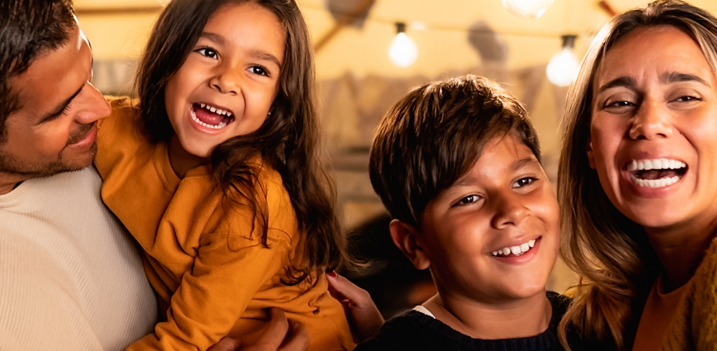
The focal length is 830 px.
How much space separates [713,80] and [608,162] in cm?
20

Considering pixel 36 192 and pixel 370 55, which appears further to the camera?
pixel 370 55

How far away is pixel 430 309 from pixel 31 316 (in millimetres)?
651

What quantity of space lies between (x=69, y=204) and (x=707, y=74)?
3.49 ft

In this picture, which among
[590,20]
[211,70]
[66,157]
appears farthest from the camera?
[590,20]

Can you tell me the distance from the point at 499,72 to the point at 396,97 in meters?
0.53

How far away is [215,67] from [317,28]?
266cm

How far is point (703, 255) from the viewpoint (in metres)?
1.27

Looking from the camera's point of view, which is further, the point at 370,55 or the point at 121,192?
the point at 370,55

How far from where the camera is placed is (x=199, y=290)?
1.36 m

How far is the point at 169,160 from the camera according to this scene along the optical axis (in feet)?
5.14

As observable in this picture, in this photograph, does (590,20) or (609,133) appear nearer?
(609,133)

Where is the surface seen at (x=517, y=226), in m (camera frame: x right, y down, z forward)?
(0.25, 0.08, 1.33)

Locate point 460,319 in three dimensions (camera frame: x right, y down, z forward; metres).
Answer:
(0.17, 0.24, 1.43)

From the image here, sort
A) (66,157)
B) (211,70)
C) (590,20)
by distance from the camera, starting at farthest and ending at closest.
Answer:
(590,20) > (211,70) > (66,157)

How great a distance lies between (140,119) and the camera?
1.64 m

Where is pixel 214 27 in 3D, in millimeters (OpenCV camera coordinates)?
(-271, -278, 1541)

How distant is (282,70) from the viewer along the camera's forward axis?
1.63m

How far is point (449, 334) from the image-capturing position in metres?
1.40

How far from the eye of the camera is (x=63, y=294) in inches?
51.0

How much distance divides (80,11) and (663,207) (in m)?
3.85

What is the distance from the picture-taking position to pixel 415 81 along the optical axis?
13.2ft

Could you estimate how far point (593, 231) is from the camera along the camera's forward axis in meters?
1.55
